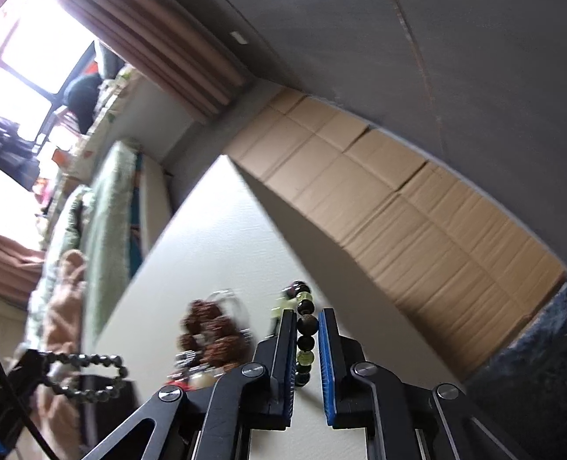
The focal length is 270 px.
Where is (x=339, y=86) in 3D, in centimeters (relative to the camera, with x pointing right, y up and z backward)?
(16.6, 45.8, -75.7)

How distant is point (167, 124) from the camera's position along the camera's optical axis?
1543 millimetres

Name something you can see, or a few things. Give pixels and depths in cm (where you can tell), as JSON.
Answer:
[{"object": "brown seed beads", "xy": [214, 333], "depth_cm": 17.8}, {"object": "black-and-yellow-green bead bracelet", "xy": [306, 338]}]

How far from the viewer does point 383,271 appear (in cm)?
58.3

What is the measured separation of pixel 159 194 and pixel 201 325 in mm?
1207

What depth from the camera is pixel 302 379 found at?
0.13 metres

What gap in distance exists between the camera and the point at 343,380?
0.236ft

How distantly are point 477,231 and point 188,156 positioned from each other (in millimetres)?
1594

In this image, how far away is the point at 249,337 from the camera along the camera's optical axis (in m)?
0.18

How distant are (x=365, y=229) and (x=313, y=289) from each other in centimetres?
53.4

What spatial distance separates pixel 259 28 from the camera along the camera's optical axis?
2.536ft

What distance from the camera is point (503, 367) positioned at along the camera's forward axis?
0.32 m

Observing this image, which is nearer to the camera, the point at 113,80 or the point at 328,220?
the point at 328,220

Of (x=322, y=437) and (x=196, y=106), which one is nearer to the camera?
(x=322, y=437)

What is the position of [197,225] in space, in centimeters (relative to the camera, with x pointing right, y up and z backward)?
(-9.4, 0.5, -28.5)

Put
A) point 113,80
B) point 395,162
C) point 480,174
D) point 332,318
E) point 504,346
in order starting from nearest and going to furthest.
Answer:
point 332,318
point 504,346
point 480,174
point 395,162
point 113,80

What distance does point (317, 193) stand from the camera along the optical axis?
2.654 feet

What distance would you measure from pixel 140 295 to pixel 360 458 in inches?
12.78
